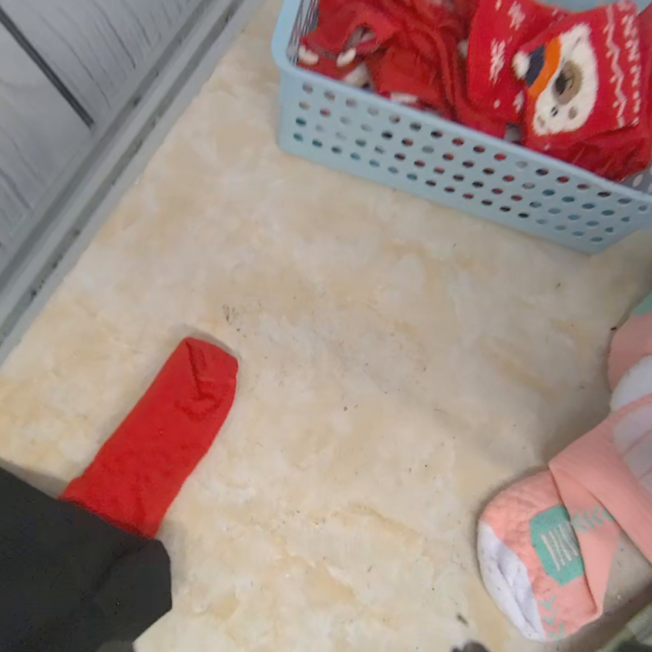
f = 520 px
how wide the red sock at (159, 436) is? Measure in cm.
5.3

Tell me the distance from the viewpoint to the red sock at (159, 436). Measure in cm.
32.6

